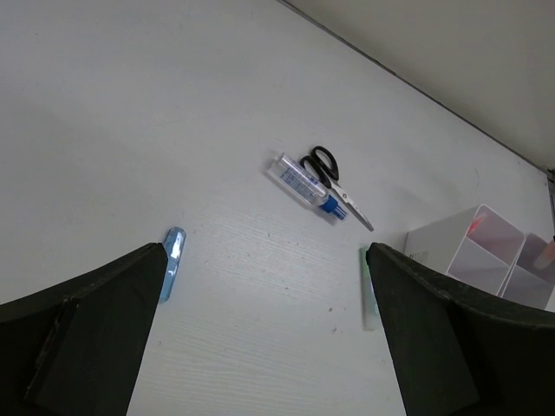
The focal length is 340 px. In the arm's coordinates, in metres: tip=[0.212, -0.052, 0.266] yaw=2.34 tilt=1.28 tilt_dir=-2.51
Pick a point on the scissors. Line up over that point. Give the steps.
Scissors: pixel (328, 173)
Where the gripper would land: (175, 305)
Error right in the image ≈ 0.205 m
Error up in the image ≈ 0.202 m
Image right, in the arm's axes = (cos(yaw), sin(yaw)) = (cos(2.34), sin(2.34)) = (-0.696, 0.718)
Image up, in the arm's axes = (-sin(yaw), cos(yaw)) = (-0.718, -0.696)
Move = error right * image right + error up * image up = 0.205 * (-0.696, 0.718) + 0.202 * (-0.718, -0.696) = (-0.288, 0.007) m
Target = tip + move = (0.212, -0.052) + (-0.288, 0.007) = (-0.076, -0.045) m
Distance to move = sqrt((-0.288)^2 + 0.007^2) = 0.288 m
Lined up before the move (within 0.02 m)? 0.288 >= 0.02, so no
